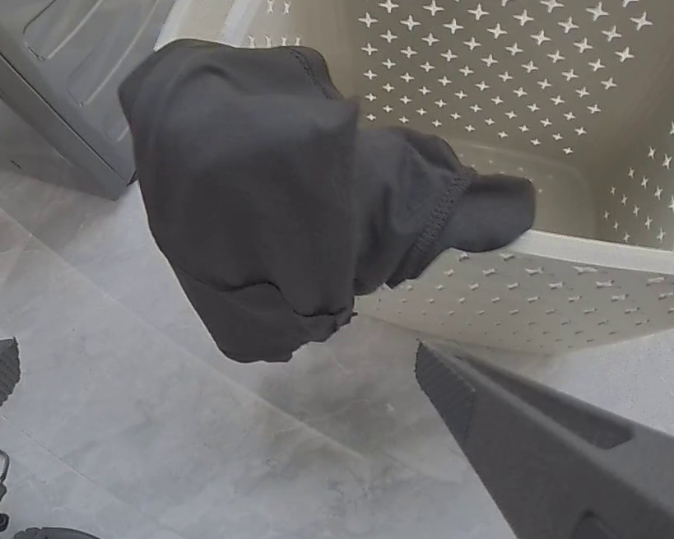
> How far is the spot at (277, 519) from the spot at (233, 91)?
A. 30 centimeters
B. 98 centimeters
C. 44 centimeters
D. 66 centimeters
C
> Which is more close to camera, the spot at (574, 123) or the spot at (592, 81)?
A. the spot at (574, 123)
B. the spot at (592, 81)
B
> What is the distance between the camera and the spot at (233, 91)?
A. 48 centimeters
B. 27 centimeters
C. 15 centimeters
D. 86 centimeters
C
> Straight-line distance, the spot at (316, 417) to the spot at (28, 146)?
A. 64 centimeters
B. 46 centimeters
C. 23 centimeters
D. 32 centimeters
B
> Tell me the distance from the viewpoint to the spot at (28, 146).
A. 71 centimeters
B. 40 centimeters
B
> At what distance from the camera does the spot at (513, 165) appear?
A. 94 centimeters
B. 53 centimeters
B
